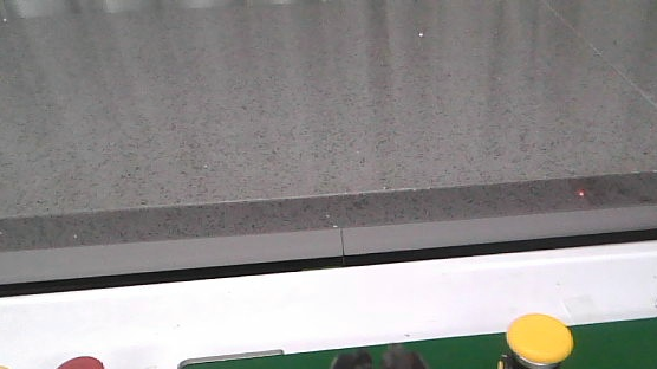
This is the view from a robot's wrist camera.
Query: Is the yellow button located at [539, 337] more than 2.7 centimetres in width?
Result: yes
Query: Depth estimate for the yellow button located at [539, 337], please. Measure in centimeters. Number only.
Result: 36.1
